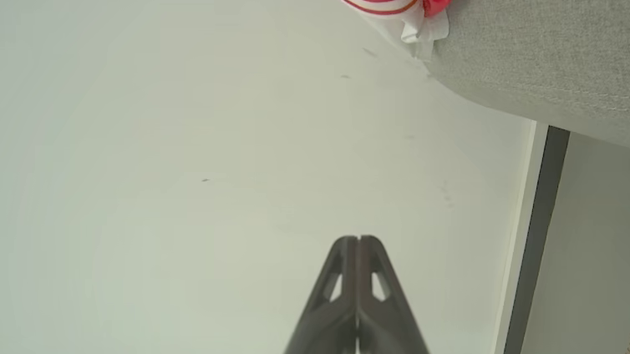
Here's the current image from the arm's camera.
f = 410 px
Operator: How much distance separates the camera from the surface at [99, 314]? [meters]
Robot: Somewhere near 0.713 m.
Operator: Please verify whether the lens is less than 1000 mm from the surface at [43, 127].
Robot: Yes.
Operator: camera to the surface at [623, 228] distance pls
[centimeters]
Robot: That's 52.1 cm.
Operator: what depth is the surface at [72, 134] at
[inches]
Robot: It's roughly 24.7 in from the lens.
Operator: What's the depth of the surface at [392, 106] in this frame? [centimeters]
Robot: The depth is 62.7 cm.
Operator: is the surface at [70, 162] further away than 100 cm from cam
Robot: No.
